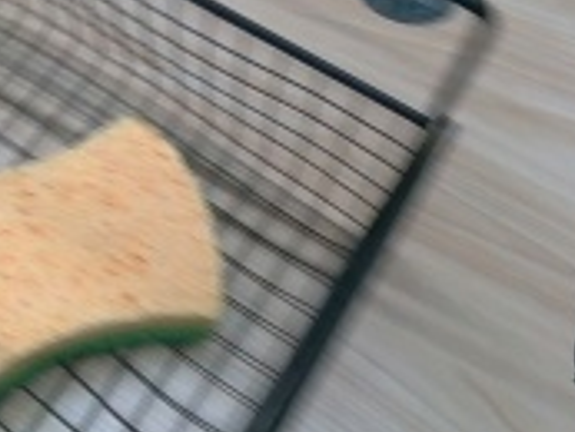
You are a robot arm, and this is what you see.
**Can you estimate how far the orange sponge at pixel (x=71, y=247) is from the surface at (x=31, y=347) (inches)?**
1.3 inches.

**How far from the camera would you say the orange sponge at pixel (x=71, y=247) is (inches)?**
8.6 inches.

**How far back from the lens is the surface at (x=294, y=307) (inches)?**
9.7 inches.

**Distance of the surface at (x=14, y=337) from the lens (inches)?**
8.0 inches.

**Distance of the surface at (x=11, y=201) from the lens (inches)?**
8.7 inches.

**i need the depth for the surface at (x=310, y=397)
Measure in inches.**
9.2 inches.

